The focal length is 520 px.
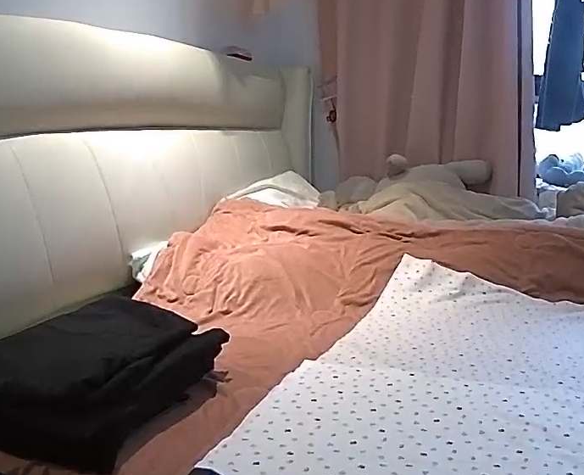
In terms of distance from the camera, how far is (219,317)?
41.21 inches

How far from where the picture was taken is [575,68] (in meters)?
2.031

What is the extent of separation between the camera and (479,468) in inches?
19.38

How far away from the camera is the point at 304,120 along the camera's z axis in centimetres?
210.5

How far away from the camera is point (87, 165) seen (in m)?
1.107

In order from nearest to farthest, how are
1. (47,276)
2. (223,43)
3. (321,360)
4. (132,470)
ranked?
(132,470)
(321,360)
(47,276)
(223,43)

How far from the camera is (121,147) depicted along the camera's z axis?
1.225m

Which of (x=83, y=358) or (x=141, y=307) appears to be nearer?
(x=83, y=358)

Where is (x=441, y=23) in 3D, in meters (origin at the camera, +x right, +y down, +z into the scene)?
(0.512, -0.834, 1.825)

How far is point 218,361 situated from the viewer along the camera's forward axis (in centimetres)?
82.6

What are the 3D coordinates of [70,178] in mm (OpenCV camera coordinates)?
(-485, -140, 1057)

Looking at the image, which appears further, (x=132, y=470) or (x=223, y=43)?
(x=223, y=43)

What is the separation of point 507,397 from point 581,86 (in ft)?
6.427

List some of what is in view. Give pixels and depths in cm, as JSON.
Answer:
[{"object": "orange blanket", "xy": [318, 279], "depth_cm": 114.2}, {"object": "cream headboard", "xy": [106, 194], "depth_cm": 114.8}, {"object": "white dotted sheet", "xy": [530, 423], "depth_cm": 57.4}]

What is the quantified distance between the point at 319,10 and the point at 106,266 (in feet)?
4.905

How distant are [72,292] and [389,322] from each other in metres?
0.671

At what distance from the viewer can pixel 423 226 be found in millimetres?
1319

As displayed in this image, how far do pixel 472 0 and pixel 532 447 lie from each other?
1.716 m
